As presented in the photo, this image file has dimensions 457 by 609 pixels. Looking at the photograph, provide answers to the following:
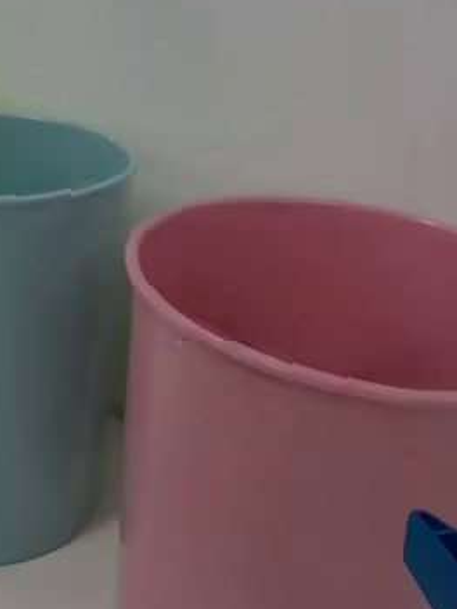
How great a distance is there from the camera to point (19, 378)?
32.2 cm

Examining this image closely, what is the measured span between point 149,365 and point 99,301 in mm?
124

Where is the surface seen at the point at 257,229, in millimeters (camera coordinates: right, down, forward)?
(12, -34, 317)

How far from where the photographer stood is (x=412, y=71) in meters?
0.324

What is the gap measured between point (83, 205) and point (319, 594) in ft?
0.606

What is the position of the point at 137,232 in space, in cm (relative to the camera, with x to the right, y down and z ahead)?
(-3.4, -2.6, 25.2)

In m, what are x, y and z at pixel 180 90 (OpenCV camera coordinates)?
(-0.028, -0.122, 0.397)

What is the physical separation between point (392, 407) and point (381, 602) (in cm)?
8.4

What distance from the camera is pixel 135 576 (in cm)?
27.1

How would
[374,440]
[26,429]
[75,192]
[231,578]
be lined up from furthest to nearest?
[26,429] → [75,192] → [231,578] → [374,440]

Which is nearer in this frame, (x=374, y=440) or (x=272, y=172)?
(x=374, y=440)

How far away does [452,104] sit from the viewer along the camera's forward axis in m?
0.319

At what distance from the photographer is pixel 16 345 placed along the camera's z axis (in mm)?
312

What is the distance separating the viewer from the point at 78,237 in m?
0.307

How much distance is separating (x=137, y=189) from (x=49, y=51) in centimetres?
10.9

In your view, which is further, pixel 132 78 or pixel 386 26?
pixel 132 78

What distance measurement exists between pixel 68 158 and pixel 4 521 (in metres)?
0.215

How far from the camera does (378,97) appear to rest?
336 mm

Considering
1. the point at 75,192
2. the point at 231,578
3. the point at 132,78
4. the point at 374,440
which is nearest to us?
the point at 374,440

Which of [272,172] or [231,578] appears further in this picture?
[272,172]

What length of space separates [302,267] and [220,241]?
0.044m

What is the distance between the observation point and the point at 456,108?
1.044 ft

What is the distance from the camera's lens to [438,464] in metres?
0.198
